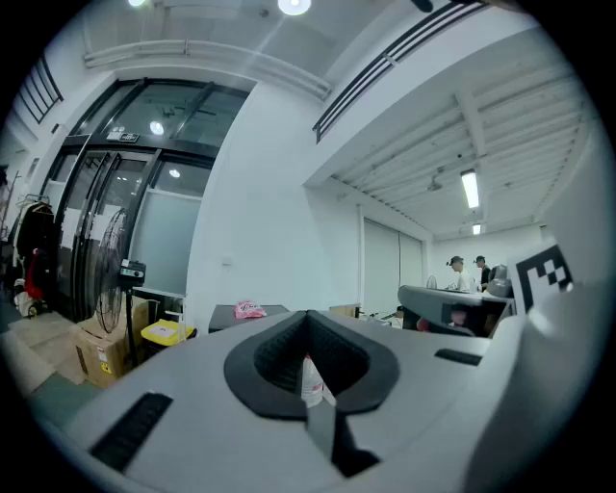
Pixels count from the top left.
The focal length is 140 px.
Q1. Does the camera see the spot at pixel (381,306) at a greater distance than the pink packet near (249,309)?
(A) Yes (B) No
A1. (A) Yes

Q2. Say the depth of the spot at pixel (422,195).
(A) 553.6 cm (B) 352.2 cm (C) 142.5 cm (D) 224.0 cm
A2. (D) 224.0 cm

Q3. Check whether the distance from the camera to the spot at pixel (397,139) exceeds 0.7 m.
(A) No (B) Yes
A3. (B) Yes

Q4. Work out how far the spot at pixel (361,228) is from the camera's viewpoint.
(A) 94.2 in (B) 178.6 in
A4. (A) 94.2 in

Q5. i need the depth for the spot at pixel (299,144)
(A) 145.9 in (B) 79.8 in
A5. (B) 79.8 in

